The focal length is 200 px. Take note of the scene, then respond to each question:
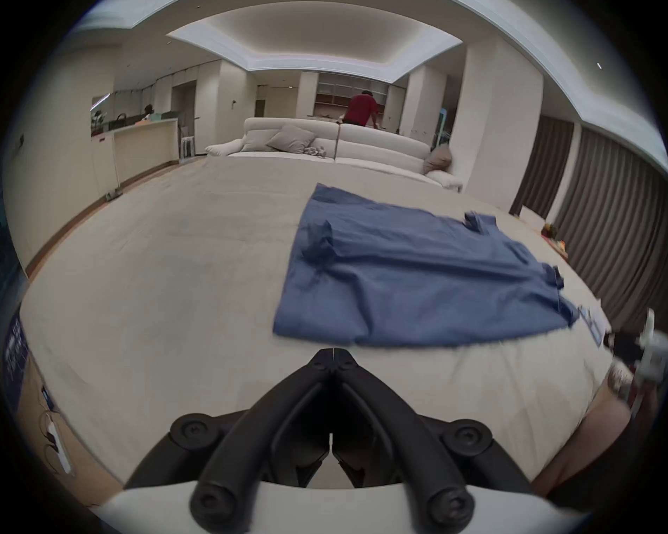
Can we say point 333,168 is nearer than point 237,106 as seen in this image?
Yes

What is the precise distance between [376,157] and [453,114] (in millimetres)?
4737

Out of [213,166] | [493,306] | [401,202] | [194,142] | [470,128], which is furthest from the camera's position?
[194,142]

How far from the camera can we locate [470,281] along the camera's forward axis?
273 millimetres

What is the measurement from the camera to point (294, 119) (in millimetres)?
1868

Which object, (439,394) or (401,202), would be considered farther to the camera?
(401,202)

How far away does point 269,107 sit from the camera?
5.096m

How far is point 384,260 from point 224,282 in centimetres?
20.6

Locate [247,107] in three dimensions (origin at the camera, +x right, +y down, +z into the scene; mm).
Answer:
(-2479, -4561, 4111)

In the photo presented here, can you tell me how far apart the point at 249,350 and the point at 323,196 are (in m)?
0.344

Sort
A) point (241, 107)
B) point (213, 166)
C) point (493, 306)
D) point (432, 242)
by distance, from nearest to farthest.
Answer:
point (493, 306) → point (432, 242) → point (213, 166) → point (241, 107)

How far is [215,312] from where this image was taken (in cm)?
17.0

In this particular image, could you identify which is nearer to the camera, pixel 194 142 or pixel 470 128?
pixel 470 128

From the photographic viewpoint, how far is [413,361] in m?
0.163

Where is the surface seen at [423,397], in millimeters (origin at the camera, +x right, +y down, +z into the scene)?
(77, 112, 136)

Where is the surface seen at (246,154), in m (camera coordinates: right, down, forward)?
(-0.859, -1.113, 1.641)

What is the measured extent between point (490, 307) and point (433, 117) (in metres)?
4.002

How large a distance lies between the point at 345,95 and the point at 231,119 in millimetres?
2995

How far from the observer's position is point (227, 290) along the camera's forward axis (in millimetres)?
194

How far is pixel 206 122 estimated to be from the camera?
9.726ft

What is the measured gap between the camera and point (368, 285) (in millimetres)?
231

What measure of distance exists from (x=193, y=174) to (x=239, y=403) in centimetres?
75.5

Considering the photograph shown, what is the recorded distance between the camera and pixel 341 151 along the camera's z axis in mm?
2011
